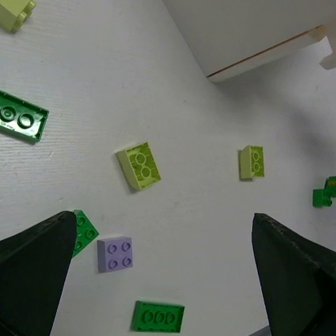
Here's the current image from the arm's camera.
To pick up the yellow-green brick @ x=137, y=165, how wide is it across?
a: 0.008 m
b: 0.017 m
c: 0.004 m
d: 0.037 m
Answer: d: 0.037 m
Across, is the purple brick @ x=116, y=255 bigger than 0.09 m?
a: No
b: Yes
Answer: a: No
